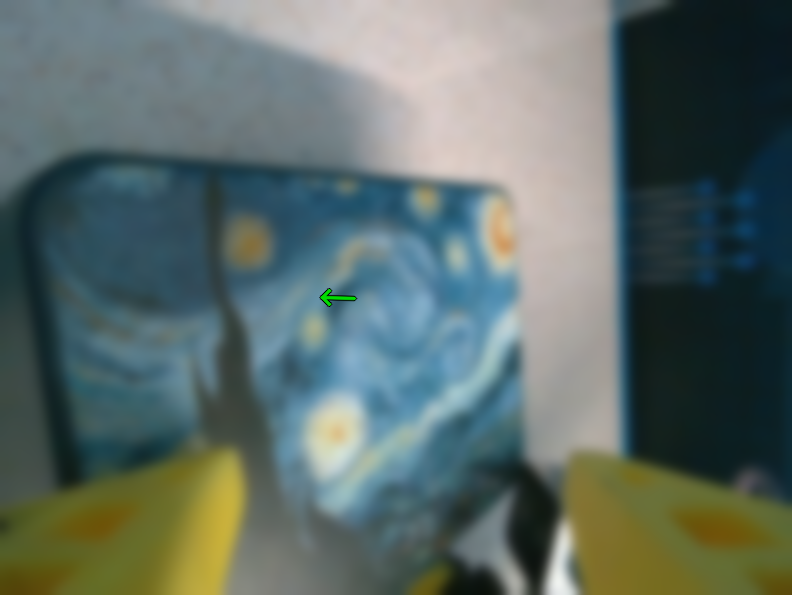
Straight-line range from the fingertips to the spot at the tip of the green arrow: 4.8 cm.
